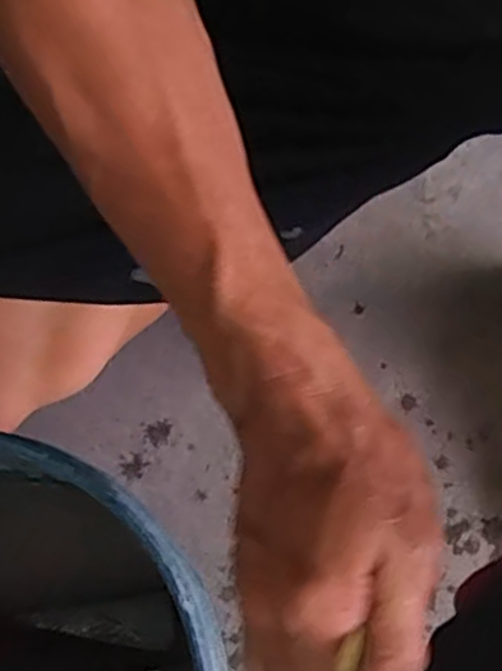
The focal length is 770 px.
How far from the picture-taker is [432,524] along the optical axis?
0.266m

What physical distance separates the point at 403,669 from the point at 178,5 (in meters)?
0.267

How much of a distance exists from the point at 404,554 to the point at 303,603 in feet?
0.127

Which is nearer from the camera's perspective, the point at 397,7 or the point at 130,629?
the point at 397,7

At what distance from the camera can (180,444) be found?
729 mm

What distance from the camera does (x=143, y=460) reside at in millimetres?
724

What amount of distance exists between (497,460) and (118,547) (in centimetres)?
35.5

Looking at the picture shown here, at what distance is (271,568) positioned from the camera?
0.888 feet

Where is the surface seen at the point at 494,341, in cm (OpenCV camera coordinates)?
(23.9, 0.7, 74.0)

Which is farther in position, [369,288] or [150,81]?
[369,288]

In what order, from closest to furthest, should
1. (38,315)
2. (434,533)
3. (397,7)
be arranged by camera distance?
1. (434,533)
2. (397,7)
3. (38,315)

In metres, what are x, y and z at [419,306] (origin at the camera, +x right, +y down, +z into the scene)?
(0.169, -0.028, 0.759)

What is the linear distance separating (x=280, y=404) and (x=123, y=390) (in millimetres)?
468

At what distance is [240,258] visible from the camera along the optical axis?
294mm

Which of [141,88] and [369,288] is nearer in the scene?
[141,88]

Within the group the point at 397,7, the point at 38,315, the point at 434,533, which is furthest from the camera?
the point at 38,315

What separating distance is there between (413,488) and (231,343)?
8.6 centimetres

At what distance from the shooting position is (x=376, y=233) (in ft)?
2.534

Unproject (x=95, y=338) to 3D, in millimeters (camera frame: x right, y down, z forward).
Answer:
(-104, 3, 527)

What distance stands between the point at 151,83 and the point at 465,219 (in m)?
0.544

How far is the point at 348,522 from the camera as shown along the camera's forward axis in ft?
0.859

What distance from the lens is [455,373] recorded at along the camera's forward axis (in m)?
0.736

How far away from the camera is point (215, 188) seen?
29.9cm
